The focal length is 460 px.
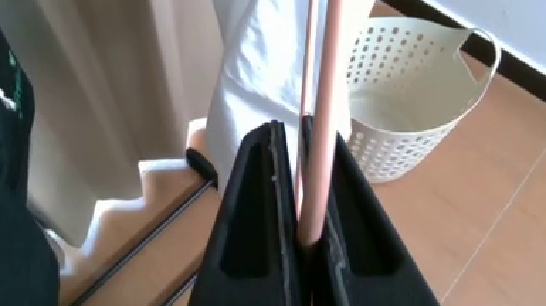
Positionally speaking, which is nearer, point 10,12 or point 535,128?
point 10,12

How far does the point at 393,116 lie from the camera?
58.39 inches

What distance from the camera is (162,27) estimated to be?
968 millimetres

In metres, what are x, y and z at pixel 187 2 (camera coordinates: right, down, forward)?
(-0.194, -0.344, 1.049)

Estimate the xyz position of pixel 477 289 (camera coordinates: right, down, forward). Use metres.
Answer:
(0.542, 0.364, 1.250)

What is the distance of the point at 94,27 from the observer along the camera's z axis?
885 mm

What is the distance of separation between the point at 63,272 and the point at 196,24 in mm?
739

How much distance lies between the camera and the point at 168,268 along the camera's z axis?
1.238m

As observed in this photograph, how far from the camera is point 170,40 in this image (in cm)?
108.0

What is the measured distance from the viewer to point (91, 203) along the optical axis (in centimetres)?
122.4

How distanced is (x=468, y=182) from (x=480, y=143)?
15.3cm

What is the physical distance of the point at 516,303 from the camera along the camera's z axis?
123.3 cm

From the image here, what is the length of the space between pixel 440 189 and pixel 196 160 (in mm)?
733

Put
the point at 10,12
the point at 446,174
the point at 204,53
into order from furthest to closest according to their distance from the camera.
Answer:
the point at 446,174 → the point at 204,53 → the point at 10,12

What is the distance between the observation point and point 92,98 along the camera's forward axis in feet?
2.957

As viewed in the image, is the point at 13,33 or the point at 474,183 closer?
the point at 13,33

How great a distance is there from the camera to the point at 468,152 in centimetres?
148.0

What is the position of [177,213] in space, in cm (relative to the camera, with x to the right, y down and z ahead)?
(-27.2, 17.1, 131.4)

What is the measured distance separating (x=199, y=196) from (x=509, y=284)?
88.5cm

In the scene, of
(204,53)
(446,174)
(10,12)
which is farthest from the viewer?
(446,174)

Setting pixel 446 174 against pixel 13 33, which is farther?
pixel 446 174

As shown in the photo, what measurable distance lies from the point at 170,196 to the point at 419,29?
0.849 metres

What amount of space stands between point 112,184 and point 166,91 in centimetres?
29.8
